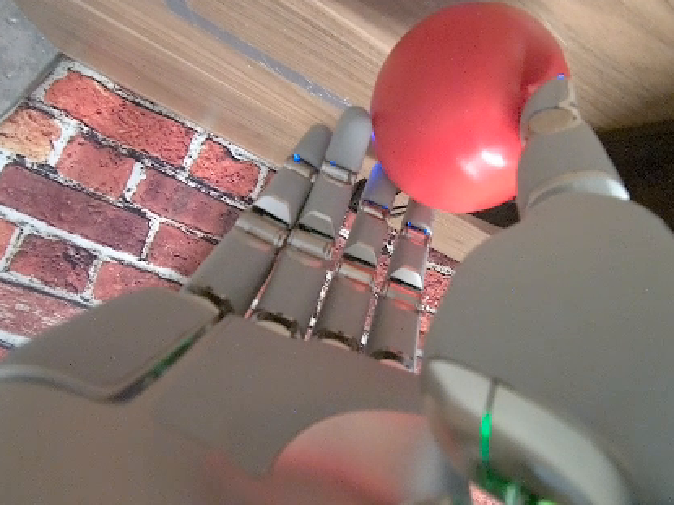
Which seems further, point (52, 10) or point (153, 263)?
point (153, 263)

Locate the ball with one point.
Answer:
[465, 104]

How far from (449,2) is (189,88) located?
0.35 m

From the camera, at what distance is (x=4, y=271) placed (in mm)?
522

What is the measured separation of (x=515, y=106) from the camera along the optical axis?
10.4cm

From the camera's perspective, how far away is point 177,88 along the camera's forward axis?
0.46 meters

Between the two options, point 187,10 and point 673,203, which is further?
point 187,10

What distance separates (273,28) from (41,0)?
296 mm

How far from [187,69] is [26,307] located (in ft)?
1.23

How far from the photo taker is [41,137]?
51.9 centimetres

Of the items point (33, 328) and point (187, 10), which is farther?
point (33, 328)

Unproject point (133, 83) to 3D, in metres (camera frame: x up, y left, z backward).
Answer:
(0.202, 0.258, -0.507)

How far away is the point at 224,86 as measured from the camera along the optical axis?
0.40m

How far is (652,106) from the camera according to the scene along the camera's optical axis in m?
0.17

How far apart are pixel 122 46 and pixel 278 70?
0.21 meters

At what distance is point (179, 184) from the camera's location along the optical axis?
56.8cm

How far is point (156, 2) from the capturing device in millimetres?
310

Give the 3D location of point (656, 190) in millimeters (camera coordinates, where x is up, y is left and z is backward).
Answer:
(30, -168, -169)
